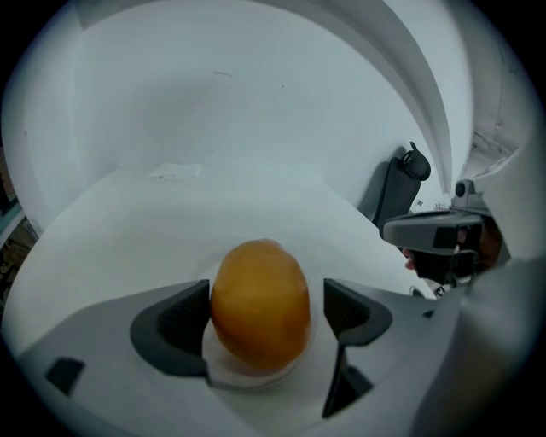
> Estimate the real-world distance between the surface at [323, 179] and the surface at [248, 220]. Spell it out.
Four hundred thirty-five millimetres.
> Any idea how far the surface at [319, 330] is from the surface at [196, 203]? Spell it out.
Two hundred fifty-eight millimetres.
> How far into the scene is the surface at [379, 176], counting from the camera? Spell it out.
Five hundred eighty-seven millimetres.
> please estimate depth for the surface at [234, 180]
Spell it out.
Three hundred eighteen millimetres.
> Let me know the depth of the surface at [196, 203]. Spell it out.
Two hundred twelve millimetres.
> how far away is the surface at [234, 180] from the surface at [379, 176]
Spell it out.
Seven hundred sixty-six millimetres.
